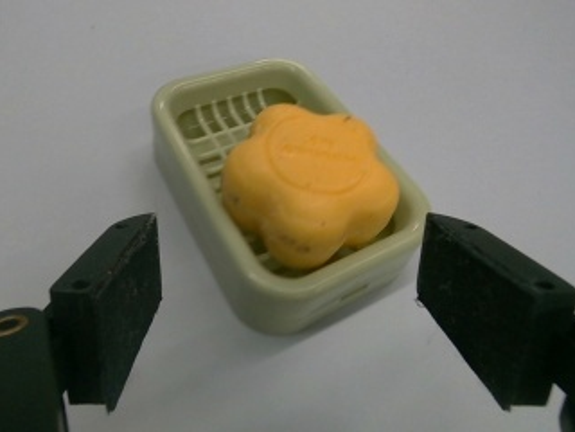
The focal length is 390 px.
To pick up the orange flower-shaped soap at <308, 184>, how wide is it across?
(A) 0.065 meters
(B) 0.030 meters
A
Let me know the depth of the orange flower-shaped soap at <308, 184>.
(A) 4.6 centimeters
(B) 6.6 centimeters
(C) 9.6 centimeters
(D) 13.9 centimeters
D
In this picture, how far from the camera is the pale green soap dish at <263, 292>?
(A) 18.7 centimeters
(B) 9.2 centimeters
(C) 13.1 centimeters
C
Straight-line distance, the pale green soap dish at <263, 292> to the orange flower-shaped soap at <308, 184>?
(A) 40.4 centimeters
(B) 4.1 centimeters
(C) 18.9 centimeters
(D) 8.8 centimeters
B
